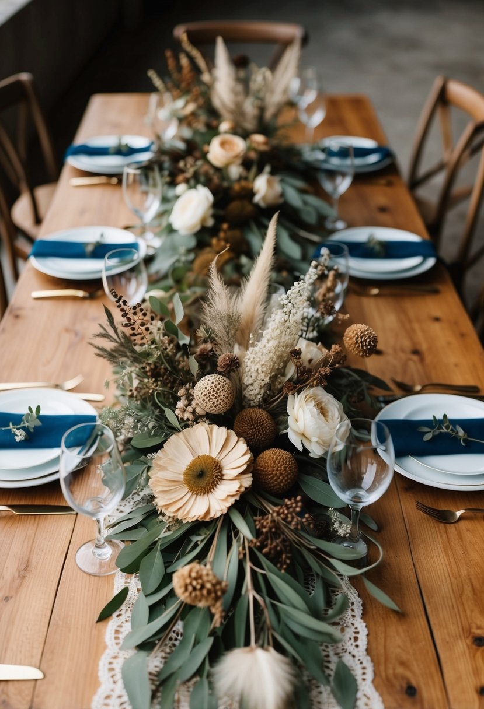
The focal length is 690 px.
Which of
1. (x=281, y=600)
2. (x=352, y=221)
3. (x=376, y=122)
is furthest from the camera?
(x=376, y=122)

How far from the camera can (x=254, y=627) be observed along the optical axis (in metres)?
0.85

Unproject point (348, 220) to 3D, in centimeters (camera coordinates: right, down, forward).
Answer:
(30, -38, 195)

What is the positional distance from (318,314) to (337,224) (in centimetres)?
74

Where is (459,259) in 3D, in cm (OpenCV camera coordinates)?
(73, -32, 230)

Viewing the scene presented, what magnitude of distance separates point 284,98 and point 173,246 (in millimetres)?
746

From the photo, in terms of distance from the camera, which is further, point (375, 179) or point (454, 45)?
point (454, 45)

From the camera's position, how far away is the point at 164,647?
86 centimetres

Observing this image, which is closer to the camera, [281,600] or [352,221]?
[281,600]

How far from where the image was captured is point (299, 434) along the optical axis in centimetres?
100

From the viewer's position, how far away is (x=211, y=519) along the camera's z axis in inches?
38.5

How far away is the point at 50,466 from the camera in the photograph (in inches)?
44.1

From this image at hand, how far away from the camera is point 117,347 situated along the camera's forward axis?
1.12m

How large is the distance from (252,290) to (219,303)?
0.07m

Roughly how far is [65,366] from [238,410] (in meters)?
0.47

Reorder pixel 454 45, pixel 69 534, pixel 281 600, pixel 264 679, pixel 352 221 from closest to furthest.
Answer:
pixel 264 679, pixel 281 600, pixel 69 534, pixel 352 221, pixel 454 45

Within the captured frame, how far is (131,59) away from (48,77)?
1240mm

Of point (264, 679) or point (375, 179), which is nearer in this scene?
point (264, 679)

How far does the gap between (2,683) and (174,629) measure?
217 mm

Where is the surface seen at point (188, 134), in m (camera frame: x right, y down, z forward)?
(-0.16, -0.66, 2.08)

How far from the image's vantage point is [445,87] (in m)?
2.53

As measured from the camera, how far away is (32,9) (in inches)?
161

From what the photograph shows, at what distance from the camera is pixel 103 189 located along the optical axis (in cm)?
208
